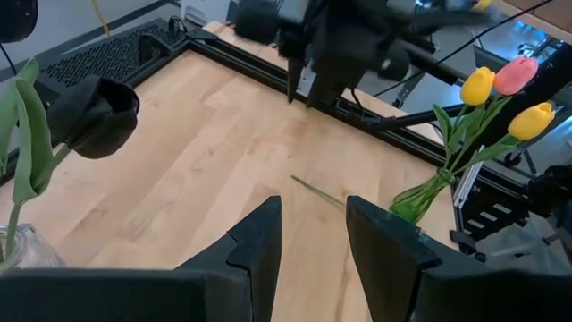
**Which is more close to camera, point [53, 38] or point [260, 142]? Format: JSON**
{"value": "point [260, 142]"}

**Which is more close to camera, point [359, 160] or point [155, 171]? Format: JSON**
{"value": "point [155, 171]"}

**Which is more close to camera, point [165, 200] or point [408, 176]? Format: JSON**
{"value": "point [165, 200]"}

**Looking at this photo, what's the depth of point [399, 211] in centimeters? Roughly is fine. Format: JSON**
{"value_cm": 57}

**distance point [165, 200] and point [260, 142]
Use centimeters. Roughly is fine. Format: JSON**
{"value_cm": 22}

